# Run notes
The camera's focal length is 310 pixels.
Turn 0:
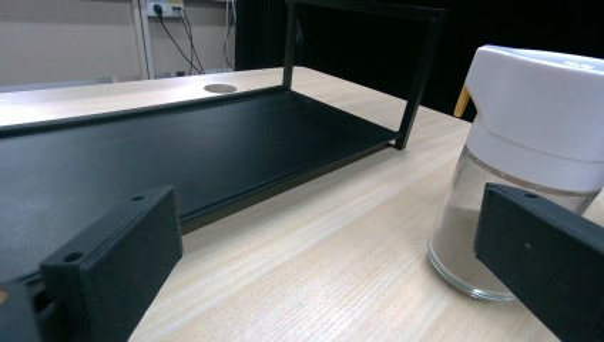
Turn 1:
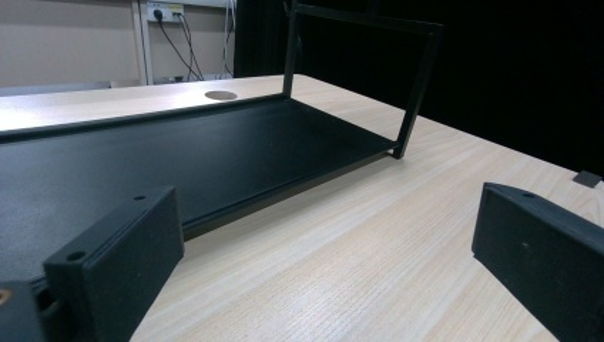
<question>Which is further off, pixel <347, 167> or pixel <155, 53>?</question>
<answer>Pixel <155, 53>.</answer>
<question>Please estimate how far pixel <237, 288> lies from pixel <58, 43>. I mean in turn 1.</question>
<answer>About 158.1 cm.</answer>
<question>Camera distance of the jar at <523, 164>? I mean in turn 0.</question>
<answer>About 13.2 cm.</answer>
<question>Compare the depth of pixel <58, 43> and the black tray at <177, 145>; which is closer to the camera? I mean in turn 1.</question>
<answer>The black tray at <177, 145>.</answer>
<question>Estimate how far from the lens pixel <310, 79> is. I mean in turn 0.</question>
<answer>About 57.0 cm.</answer>
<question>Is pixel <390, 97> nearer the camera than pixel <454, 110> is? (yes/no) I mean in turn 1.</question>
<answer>No.</answer>
